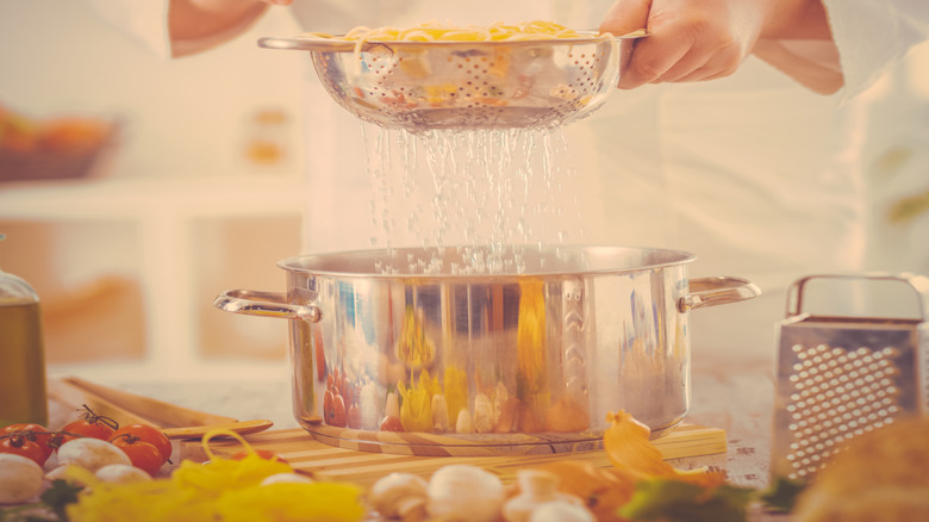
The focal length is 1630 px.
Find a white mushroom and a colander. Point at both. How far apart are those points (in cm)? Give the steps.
White mushroom: at (91, 454), depth ≈ 91.7 cm
Colander: at (469, 79), depth ≈ 94.0 cm
Offset in the image plane ≈ 30.2 cm
Depth offset = 94.0 − 91.7 = 2.3 cm
Total distance = √(offset in the image plane² + depth offset²) = √(30.2² + 2.3²) = 30.3 cm
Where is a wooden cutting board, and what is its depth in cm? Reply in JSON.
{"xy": [409, 463], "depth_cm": 93.5}
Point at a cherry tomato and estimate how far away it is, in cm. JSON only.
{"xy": [148, 437], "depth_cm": 97.1}
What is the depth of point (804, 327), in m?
0.862
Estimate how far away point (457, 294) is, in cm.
91.4
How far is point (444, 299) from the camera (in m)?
0.915
